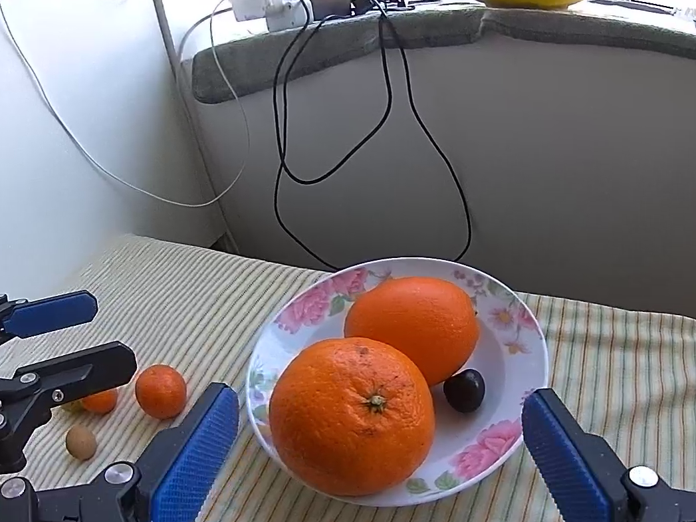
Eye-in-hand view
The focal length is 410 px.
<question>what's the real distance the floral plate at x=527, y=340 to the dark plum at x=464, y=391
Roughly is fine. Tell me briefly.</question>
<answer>Approximately 49 mm.</answer>
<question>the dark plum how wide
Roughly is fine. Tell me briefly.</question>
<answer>I'd put it at 23 mm.</answer>
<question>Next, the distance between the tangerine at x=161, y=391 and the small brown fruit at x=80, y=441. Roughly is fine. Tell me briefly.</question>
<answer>approx 84 mm</answer>
